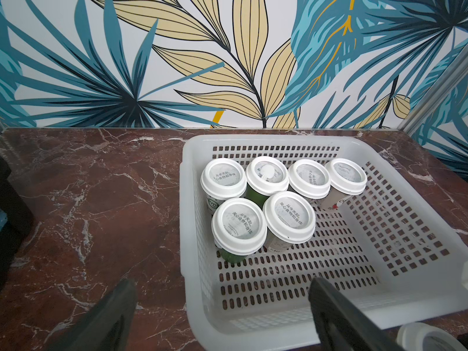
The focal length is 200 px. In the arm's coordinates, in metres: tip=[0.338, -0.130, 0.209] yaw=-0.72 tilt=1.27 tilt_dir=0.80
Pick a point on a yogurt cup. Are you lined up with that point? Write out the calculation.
Yogurt cup: at (289, 213)
Spot straight below the gripper: (202, 328)
Offset right in the image ~ 0.118 m
Offset up in the image ~ 0.132 m
Image right, in the arm's axes = (cos(yaw), sin(yaw)) = (cos(-0.72), sin(-0.72)) = (0.752, -0.659)
Image up, in the arm's axes = (-sin(yaw), cos(yaw)) = (0.659, 0.752)
Move = offset right * image right + offset up * image up = 0.118 * (0.752, -0.659) + 0.132 * (0.659, 0.752) = (0.176, 0.022) m
New position = tip + move = (0.338, -0.130) + (0.176, 0.022) = (0.514, -0.108) m
Distance to move = sqrt(0.176**2 + 0.022**2) = 0.177 m
Lined up (within 0.02 m)? 0.177 >= 0.02, so no
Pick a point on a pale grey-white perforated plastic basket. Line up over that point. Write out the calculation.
Pale grey-white perforated plastic basket: at (383, 246)
Spot straight below the gripper: (202, 328)
Offset right in the image ~ 0.296 m
Offset up in the image ~ 0.120 m
Image right, in the arm's axes = (cos(yaw), sin(yaw)) = (cos(-0.72), sin(-0.72)) = (0.752, -0.659)
Image up, in the arm's axes = (-sin(yaw), cos(yaw)) = (0.659, 0.752)
Move = offset right * image right + offset up * image up = 0.296 * (0.752, -0.659) + 0.120 * (0.659, 0.752) = (0.302, -0.105) m
New position = tip + move = (0.338, -0.130) + (0.302, -0.105) = (0.640, -0.235) m
Distance to move = sqrt(0.302**2 + (-0.105)**2) = 0.320 m
Already lined up (within 0.02 m)? 0.320 >= 0.02, so no
